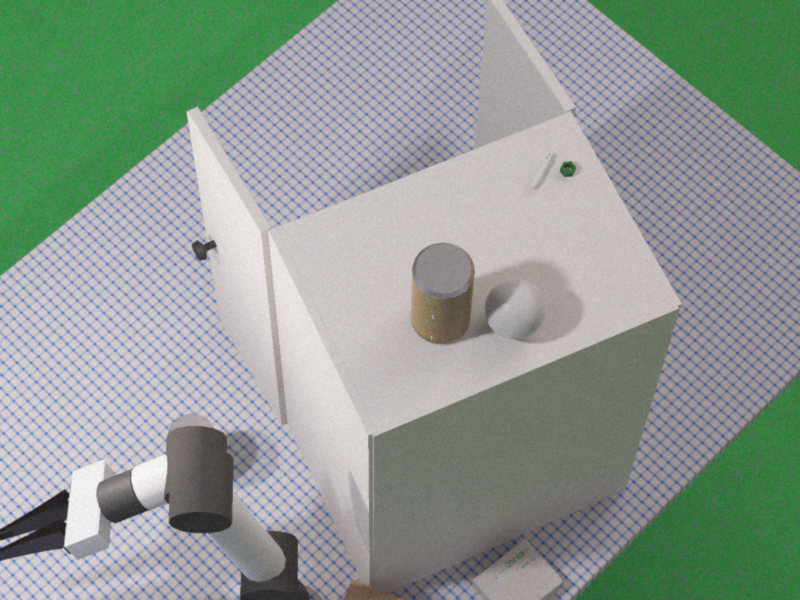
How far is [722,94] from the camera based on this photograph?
12.880ft

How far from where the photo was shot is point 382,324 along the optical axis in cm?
228.3

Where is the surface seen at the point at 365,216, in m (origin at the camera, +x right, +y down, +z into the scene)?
(-0.039, -0.094, 2.343)

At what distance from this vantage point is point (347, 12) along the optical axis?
123.38 inches

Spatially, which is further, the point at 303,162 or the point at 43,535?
the point at 303,162

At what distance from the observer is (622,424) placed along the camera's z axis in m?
2.556

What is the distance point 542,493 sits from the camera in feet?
8.706

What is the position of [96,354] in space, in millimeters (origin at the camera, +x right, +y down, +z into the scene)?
(-421, 76, 2880)

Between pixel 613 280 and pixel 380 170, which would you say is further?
pixel 380 170

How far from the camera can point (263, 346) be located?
2.669 meters

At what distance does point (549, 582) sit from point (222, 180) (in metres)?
0.719

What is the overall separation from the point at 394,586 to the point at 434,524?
0.184m

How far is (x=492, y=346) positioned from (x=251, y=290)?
0.408 m

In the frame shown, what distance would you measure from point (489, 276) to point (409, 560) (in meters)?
0.502

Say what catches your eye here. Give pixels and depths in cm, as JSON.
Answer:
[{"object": "ball", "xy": [515, 309], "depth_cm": 222.3}, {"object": "plug", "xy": [541, 171], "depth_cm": 236.1}]

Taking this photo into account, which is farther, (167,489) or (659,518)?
(659,518)

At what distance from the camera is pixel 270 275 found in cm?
243.4

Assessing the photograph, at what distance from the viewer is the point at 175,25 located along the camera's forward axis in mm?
3982
